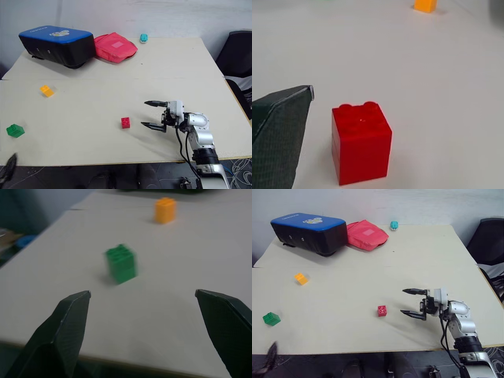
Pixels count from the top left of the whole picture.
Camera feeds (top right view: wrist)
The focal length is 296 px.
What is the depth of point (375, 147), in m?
0.18
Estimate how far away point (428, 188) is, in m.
0.19
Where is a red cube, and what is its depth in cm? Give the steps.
Pixel: (360, 141)
Edge pixels: (360, 105), (363, 181)
Size in the image = √((363 - 360)² + (181 - 105)²) = 76 px
Real size ≈ 5.0 cm
Distance from the camera = focal length × real size / size in the image = 296 × 5.0 / 76 = 19.5 cm
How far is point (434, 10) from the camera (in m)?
0.56
